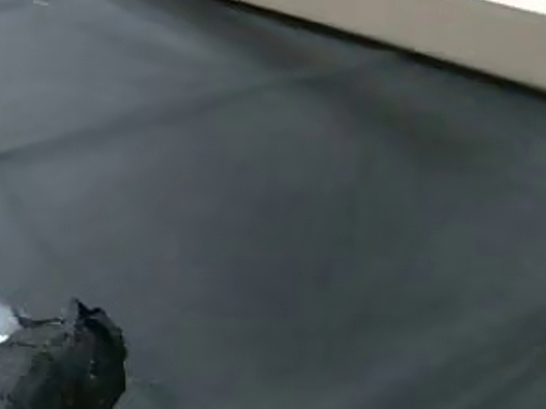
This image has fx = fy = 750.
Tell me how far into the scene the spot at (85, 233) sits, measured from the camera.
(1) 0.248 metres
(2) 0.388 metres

(1) 0.248 metres

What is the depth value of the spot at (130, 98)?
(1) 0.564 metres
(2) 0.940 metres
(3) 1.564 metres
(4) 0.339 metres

(4) 0.339 metres

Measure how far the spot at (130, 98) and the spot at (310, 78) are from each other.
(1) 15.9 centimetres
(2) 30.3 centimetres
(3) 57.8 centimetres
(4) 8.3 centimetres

(4) 8.3 centimetres

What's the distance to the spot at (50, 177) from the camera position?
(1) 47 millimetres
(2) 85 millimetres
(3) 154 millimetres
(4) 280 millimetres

(4) 280 millimetres

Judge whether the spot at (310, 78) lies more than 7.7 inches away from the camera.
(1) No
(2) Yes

(2) Yes

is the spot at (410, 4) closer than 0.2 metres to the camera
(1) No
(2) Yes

(1) No

